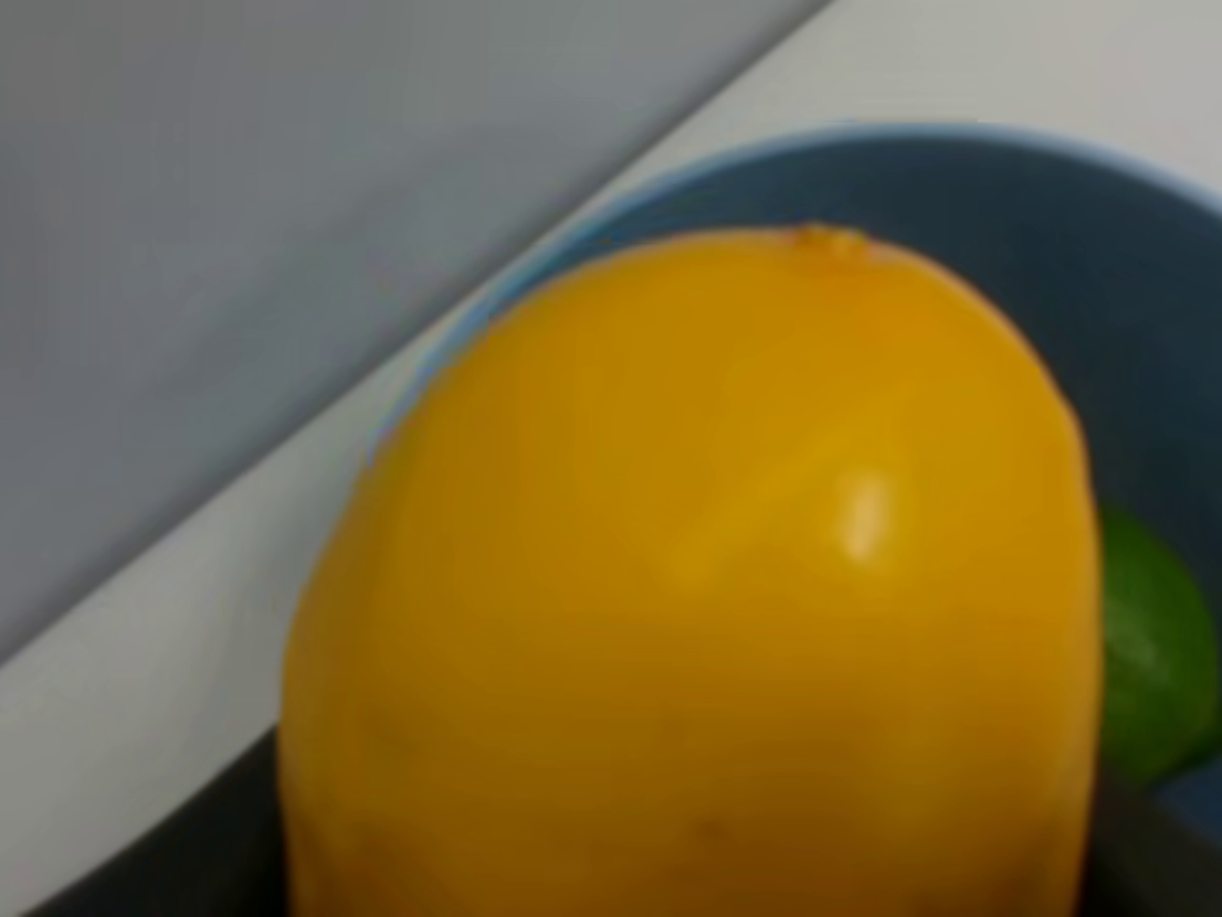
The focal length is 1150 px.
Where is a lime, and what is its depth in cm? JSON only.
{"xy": [1159, 644], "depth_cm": 19.9}
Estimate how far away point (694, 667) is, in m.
0.07
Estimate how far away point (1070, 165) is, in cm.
20.6
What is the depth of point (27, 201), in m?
0.24
